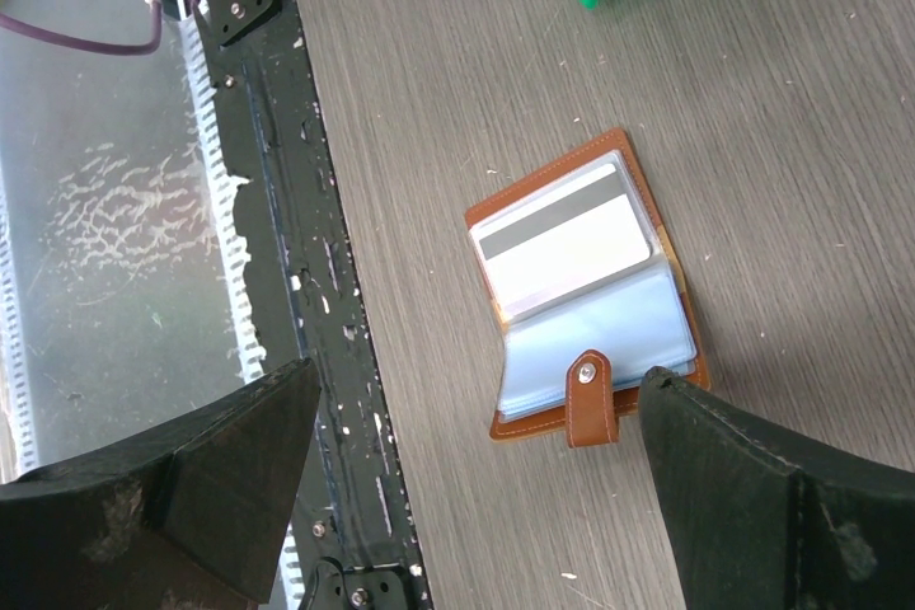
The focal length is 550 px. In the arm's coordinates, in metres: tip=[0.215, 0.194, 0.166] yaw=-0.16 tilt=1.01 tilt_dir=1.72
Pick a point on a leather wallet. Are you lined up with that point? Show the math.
Leather wallet: at (582, 272)
Going straight down, the gripper lands at: (580, 365)
Gap right in the image ≈ -0.012 m
Gap up in the image ≈ 0.047 m
Image right, in the arm's axes = (cos(yaw), sin(yaw)) = (cos(-0.16), sin(-0.16)) = (0.987, -0.159)
Image up, in the arm's axes = (-sin(yaw), cos(yaw)) = (0.159, 0.987)
Move = gap right × image right + gap up × image up = -0.012 × (0.987, -0.159) + 0.047 × (0.159, 0.987) = (-0.004, 0.048) m
Goal = tip + move = (0.215, 0.194) + (-0.004, 0.048) = (0.211, 0.242) m
Length of the move = √((-0.004)² + 0.048²) = 0.048 m
Lined up (within 0.02 m)? 0.048 ≥ 0.02, so no
